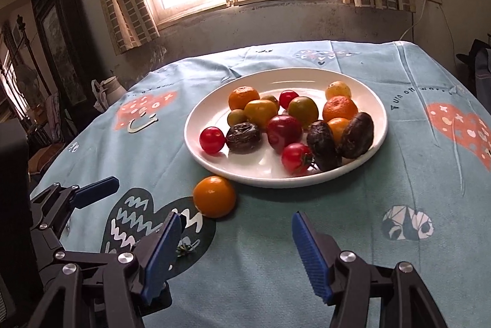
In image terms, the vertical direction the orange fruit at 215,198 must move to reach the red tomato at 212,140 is up.
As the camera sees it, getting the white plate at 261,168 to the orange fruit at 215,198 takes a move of 1.7in to the left, 0.9in down and 1.7in back.
